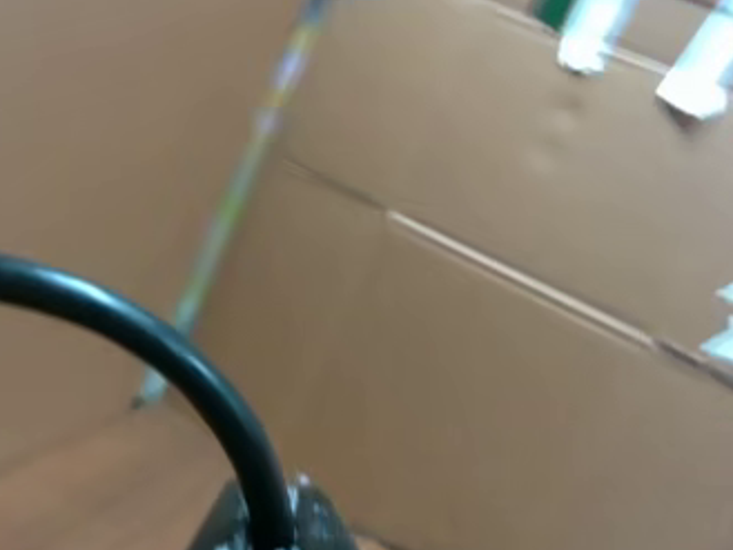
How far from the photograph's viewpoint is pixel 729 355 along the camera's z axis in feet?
3.046

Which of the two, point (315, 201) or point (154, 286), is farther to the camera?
point (315, 201)

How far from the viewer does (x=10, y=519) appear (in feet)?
2.511

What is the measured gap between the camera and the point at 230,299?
1104 mm

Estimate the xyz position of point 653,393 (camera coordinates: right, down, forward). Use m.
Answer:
(0.357, 0.148, 0.955)

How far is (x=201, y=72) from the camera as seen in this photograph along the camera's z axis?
0.851m

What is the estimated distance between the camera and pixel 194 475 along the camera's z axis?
1.009 metres

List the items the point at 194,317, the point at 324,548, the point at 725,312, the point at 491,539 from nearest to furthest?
the point at 324,548 < the point at 725,312 < the point at 491,539 < the point at 194,317

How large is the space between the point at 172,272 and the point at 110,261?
0.505 ft

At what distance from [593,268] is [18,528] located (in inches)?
29.79

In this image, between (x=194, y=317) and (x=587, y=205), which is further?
(x=194, y=317)

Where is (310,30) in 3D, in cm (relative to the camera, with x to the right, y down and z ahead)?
(-8.3, -35.6, 104.0)

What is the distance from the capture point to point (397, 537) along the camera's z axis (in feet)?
3.497

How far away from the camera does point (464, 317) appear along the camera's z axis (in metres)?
1.012

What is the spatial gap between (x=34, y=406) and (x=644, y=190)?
0.799 m

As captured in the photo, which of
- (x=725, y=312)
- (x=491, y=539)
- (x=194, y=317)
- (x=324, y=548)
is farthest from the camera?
(x=194, y=317)

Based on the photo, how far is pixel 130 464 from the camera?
0.961 metres

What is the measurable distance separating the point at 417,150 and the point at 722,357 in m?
0.459

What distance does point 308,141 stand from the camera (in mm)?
1053

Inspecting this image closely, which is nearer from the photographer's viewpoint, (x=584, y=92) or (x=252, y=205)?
(x=584, y=92)

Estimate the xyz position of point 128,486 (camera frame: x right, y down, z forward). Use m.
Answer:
(-0.311, 0.276, 0.918)

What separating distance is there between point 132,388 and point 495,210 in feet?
1.924

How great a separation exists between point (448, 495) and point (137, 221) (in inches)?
22.48
